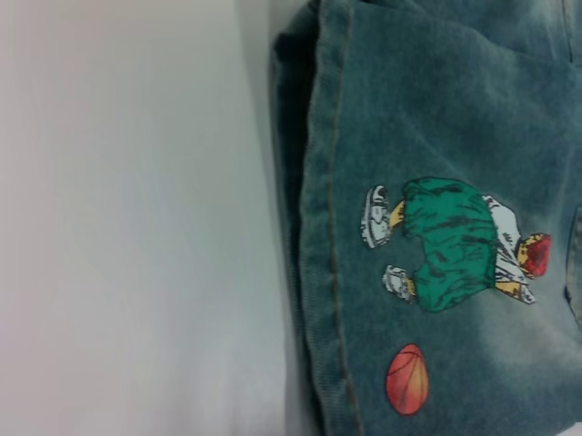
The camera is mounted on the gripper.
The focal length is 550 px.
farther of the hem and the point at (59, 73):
hem
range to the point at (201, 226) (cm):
16
